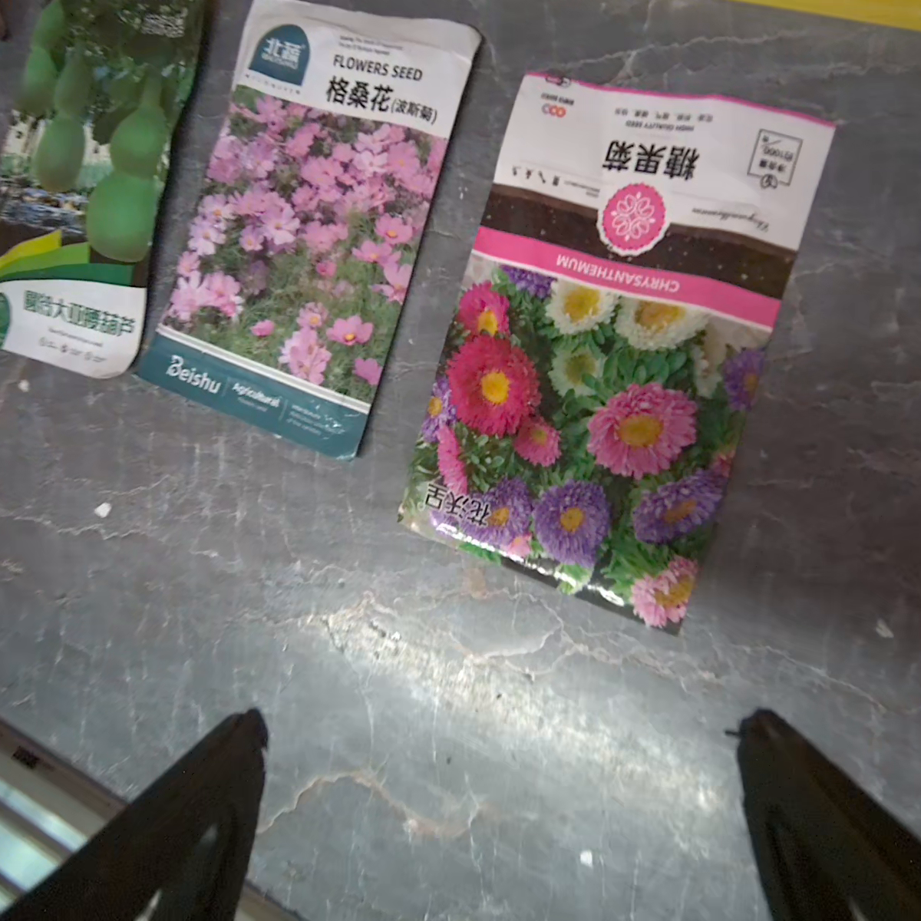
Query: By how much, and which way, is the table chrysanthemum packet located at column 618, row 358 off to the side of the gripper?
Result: right by 4.5cm
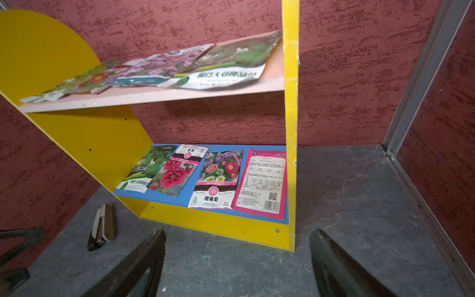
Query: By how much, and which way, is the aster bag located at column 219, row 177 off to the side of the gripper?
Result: left by 4.2cm
